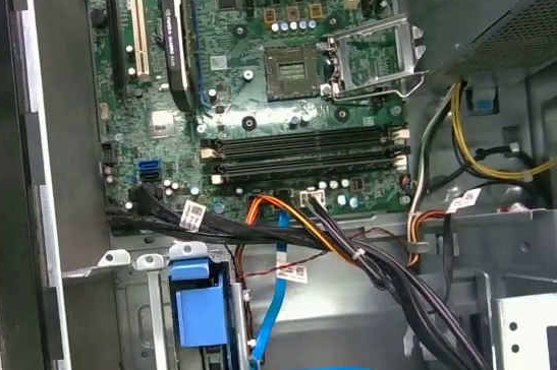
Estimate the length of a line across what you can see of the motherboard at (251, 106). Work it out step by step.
Real size ≈ 24.6 cm
Edges: (98, 106), (404, 106)
Size in pixels = 404 - 98 = 306 px
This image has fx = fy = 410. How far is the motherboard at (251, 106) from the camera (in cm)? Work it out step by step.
Distance from the camera = focal length · real size / size in pixels = 410 · 24.6 / 306 = 33.0 cm
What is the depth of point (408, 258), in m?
0.319
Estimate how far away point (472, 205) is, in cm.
24.4
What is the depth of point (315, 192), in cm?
30.4
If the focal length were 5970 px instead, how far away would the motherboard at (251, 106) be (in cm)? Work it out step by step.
Distance from the camera = focal length · real size / size in pixels = 5970 · 24.6 / 306 = 479.9 cm
